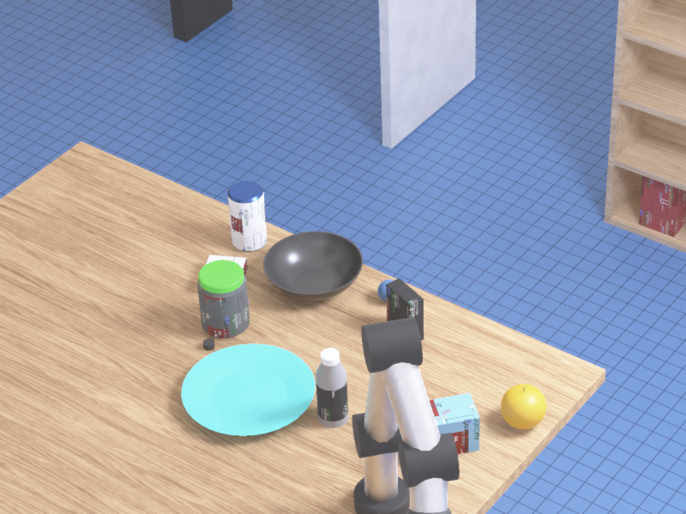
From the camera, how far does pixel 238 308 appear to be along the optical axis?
130.41 inches

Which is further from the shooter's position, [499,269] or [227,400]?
[499,269]

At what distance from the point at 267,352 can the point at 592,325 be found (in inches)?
62.33

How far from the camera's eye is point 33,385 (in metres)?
3.271

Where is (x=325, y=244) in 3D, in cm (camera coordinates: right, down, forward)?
(-3.2, -2.3, 349.5)

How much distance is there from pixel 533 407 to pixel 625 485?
48.58 inches

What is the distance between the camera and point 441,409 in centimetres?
308.1

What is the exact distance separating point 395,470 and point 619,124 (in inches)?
81.52

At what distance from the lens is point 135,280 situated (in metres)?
3.483

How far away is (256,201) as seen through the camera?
11.376 feet

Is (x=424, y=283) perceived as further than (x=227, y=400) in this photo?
Yes

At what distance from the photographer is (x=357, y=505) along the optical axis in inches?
117.67

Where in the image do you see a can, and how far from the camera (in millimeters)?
(247, 216), 3479 millimeters

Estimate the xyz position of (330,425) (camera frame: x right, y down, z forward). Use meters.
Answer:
(-0.021, 0.281, 3.160)

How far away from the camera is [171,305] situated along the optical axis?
11.235 feet

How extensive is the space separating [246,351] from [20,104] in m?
2.447

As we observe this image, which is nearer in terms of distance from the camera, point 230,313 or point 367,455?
point 367,455

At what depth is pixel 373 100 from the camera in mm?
5484

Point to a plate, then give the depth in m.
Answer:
(248, 389), 3.239 m
